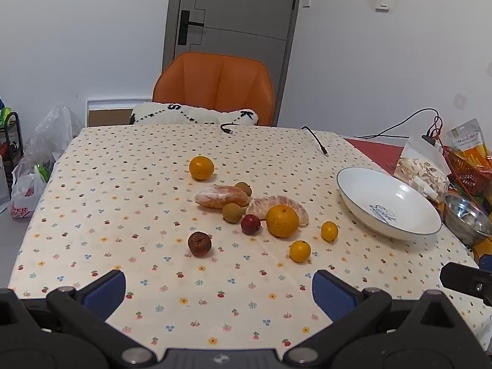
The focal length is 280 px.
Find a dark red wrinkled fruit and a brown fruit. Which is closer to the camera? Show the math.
Dark red wrinkled fruit: at (199, 243), depth ≈ 30.0 cm
Brown fruit: at (233, 212), depth ≈ 35.8 cm
Comparison: 30.0 < 35.8
Closer: dark red wrinkled fruit
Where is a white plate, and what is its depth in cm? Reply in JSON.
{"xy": [383, 202], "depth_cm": 46.0}
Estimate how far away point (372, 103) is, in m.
1.167
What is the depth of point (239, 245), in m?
0.333
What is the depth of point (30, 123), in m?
1.543
